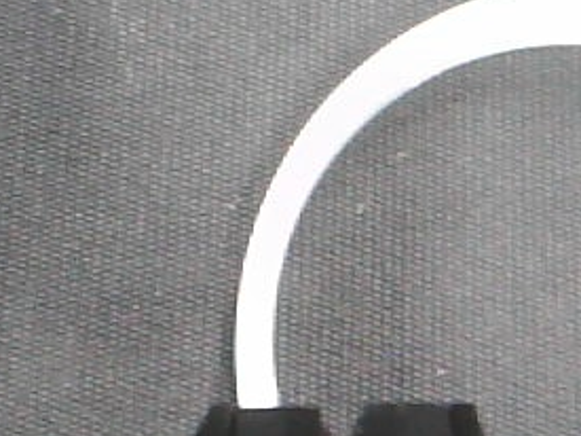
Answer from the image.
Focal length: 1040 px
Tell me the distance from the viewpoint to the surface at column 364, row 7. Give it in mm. roughly 253 mm
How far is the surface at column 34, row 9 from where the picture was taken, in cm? roughly 24.7 cm
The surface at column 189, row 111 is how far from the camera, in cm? roughly 24.6 cm
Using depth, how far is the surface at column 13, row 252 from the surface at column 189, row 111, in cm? roughly 5.1 cm
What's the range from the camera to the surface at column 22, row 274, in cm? roughly 23.5 cm
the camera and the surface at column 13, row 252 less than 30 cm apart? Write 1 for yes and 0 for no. 1
